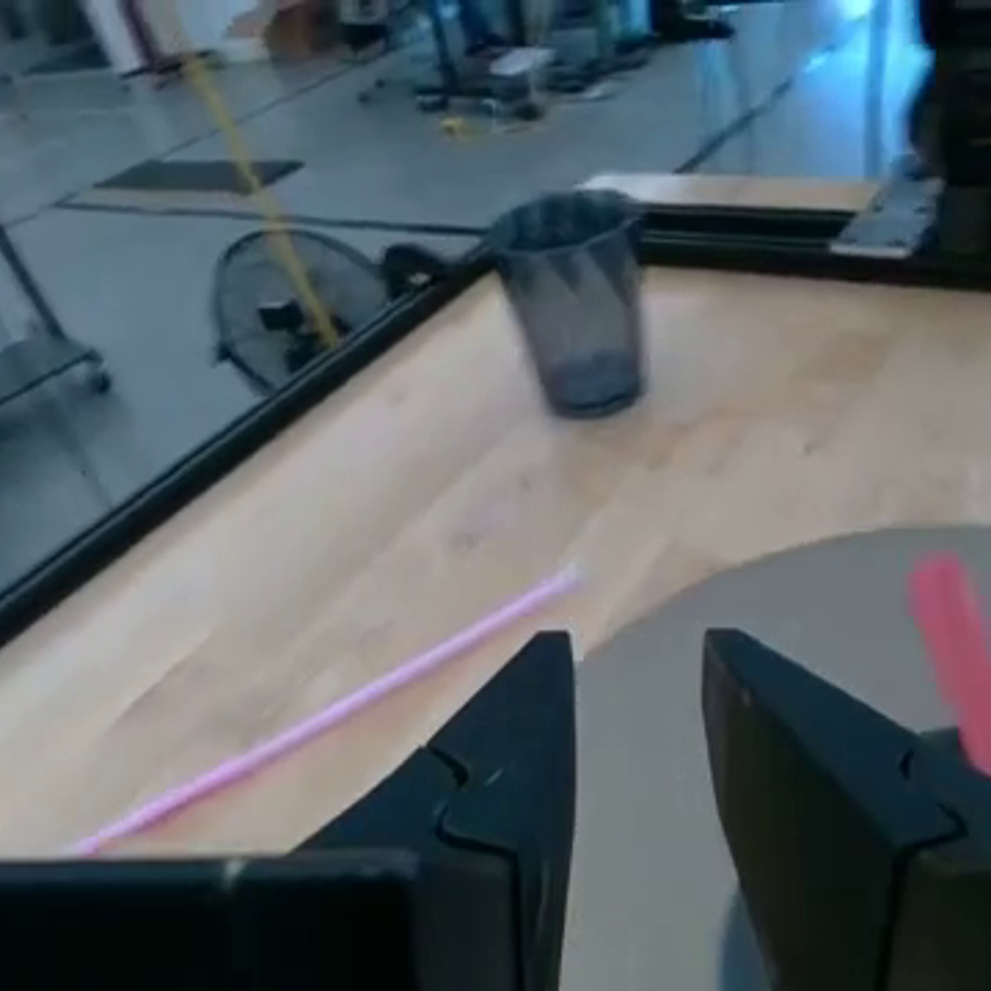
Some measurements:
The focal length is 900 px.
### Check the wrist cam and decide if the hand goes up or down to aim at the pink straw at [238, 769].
Down from the camera's view.

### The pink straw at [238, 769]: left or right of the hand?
Hmm, left.

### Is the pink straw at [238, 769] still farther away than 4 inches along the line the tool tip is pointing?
yes

